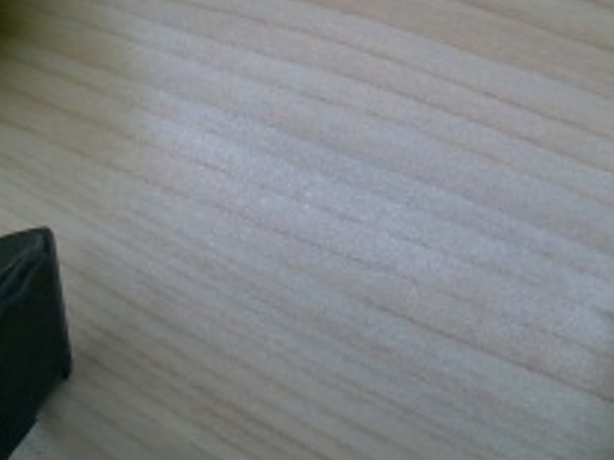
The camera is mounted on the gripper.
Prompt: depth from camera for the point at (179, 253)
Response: approx. 0.104 meters

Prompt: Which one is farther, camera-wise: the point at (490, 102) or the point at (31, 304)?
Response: the point at (490, 102)

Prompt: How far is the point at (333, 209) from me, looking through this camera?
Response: approx. 0.107 meters

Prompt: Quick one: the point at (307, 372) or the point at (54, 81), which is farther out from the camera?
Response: the point at (54, 81)

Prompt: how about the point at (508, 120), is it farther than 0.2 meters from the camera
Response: no

